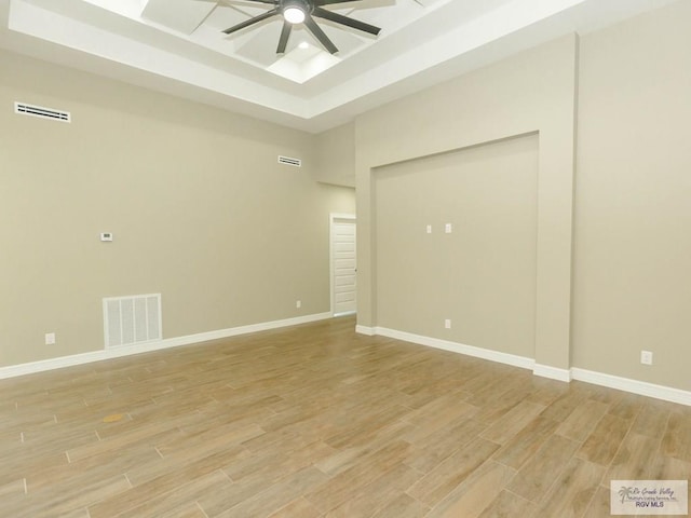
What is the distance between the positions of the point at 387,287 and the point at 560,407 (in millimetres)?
2853

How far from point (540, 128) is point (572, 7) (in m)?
1.04

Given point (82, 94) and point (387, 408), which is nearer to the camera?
point (387, 408)

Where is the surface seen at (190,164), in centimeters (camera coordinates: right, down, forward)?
(-225, -137, 517)

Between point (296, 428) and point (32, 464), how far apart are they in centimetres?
169

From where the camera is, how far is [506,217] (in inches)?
162

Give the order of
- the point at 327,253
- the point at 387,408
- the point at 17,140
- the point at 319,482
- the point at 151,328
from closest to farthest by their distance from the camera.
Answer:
the point at 319,482
the point at 387,408
the point at 17,140
the point at 151,328
the point at 327,253

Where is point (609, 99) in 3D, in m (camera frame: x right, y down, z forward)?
(2.54, -1.53, 3.42)

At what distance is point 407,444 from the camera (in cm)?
250

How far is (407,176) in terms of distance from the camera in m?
5.14

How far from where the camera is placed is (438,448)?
96.3 inches

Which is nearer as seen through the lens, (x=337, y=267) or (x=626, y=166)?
(x=626, y=166)

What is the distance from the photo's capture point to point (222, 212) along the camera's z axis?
18.1 feet

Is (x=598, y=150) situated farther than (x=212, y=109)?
No

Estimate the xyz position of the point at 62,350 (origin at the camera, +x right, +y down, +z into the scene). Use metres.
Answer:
(-3.32, 1.07, 4.17)

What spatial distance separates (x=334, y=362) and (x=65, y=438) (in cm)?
256

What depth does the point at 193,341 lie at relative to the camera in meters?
5.21

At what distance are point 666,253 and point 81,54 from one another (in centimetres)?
618

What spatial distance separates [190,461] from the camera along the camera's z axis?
7.57ft

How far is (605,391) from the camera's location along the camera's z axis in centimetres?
335

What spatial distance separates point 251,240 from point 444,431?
424 cm

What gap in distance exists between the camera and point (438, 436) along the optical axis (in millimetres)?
2602

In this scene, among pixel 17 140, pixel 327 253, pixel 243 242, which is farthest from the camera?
pixel 327 253
